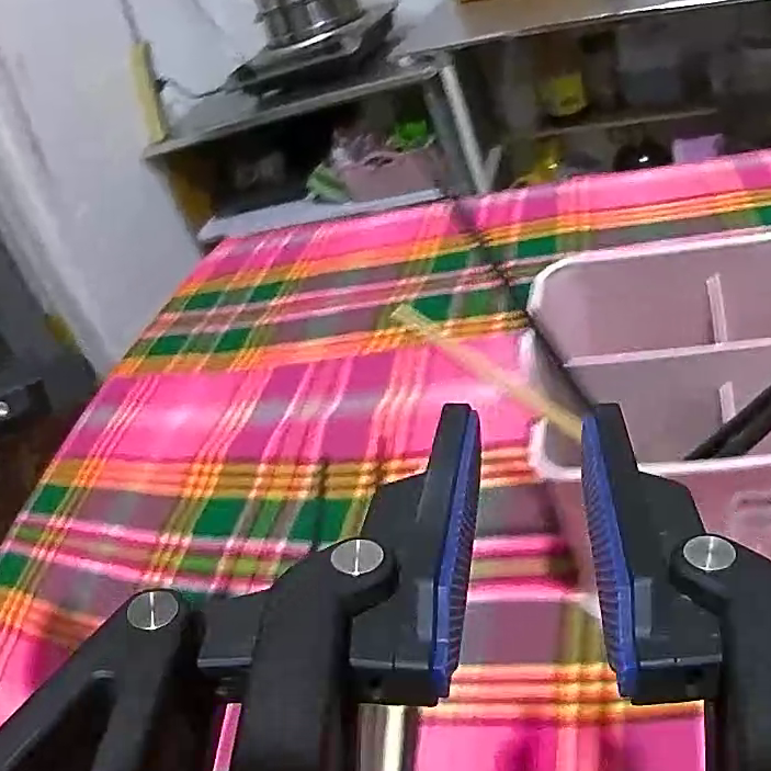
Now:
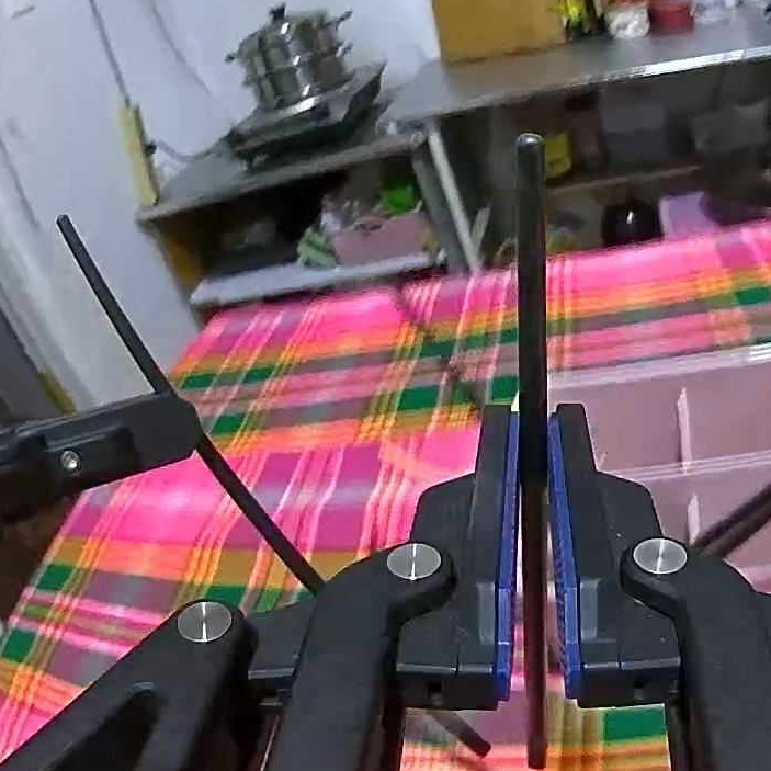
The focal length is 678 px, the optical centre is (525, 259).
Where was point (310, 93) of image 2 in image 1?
[323, 29]
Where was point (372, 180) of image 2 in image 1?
[384, 115]
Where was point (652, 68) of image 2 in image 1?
[669, 4]
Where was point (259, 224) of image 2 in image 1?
[268, 158]
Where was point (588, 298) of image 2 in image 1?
[605, 217]
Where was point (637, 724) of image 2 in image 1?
hidden
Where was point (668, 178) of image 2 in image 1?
[684, 119]
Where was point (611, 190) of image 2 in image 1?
[626, 130]
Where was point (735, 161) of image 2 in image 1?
[751, 104]
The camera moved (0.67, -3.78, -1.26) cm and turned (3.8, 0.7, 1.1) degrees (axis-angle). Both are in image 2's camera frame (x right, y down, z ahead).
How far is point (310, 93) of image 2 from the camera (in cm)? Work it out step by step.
Match in image 1: (323, 29)
Lens distortion: too large to triangulate
Depth by eye ≈ 142.1 cm
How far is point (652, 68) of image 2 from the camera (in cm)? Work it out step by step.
Match in image 1: (669, 4)
Lens distortion: too large to triangulate
Depth by eye ≈ 120.8 cm
